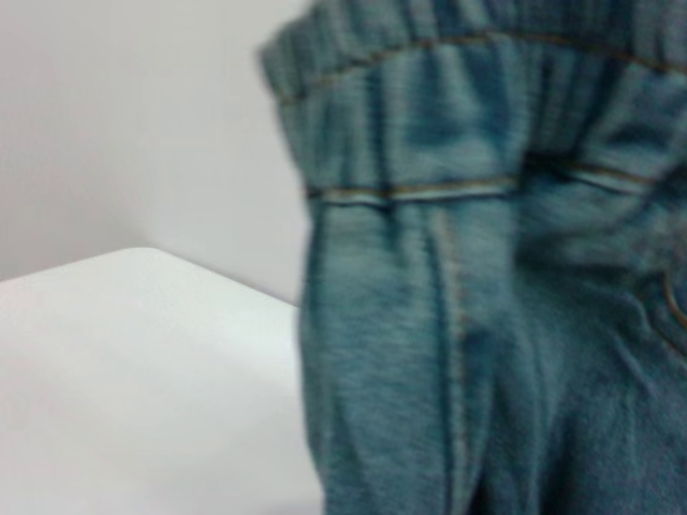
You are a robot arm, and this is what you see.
Q: Camera-wise, the point at [167, 378] or the point at [139, 470], which is closer? Answer in a sentence.
A: That would be the point at [139, 470].
Q: what is distance of the point at [237, 340] to the camera
(Unit: centimetres) Tell me briefly.
A: Depth: 48.4 cm.
Q: Say how far the point at [237, 340] is from the point at [167, 378]. (Unit: centimetres) Tell me briefly.
A: 6.4 cm or so.
Q: is the point at [254, 339] more distant from the lens than the point at [24, 417]
True or false?
A: True.
Q: Please report the distance between the lens and the point at [287, 400]. (Unit: centimetres) Tell me briefly.
A: About 41.3 cm.
